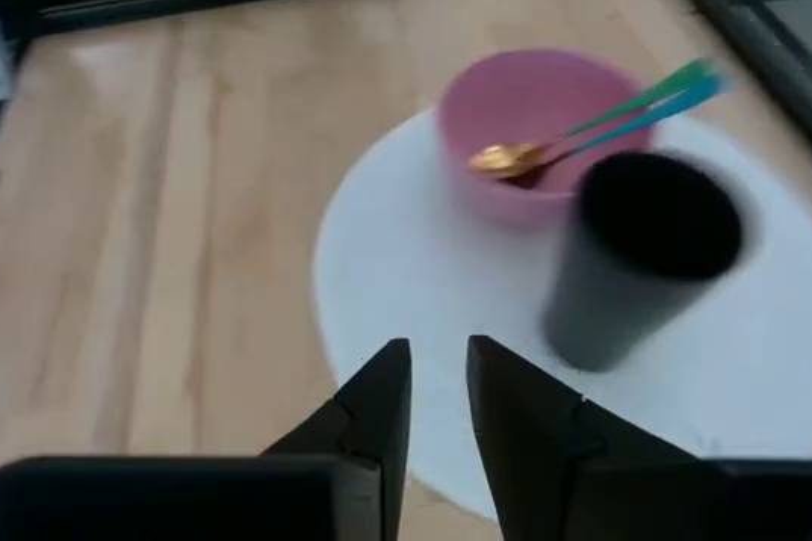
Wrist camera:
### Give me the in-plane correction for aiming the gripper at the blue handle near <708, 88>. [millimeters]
Right: 179 millimeters and up: 57 millimeters.

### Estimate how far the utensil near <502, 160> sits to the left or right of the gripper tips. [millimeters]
Right: 78 millimeters.

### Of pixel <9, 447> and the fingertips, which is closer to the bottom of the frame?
Pixel <9, 447>.

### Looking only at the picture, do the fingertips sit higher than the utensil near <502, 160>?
No.

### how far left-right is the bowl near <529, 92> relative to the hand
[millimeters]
Right: 100 millimeters.

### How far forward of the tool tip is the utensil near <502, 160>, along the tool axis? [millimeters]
294 millimeters.

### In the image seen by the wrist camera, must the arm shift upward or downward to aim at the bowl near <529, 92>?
Up.

